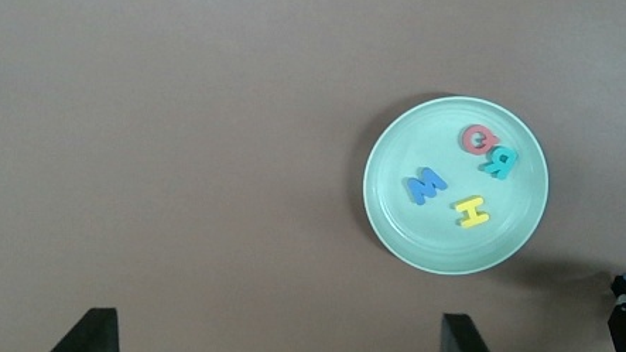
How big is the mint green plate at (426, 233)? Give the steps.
True size ≈ 19.8 cm
Edges: (363, 185), (547, 185)
Size in pixels = 547 - 363 = 184 px
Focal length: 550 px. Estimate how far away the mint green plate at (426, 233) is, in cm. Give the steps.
Distance from the camera = focal length × true size / size in pixels = 550 × 19.8 / 184 = 59.2 cm
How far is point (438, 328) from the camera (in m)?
0.65
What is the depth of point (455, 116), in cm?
59.9
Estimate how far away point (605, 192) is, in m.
0.61
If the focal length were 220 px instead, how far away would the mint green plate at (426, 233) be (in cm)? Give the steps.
Distance from the camera = focal length × true size / size in pixels = 220 × 19.8 / 184 = 23.7 cm
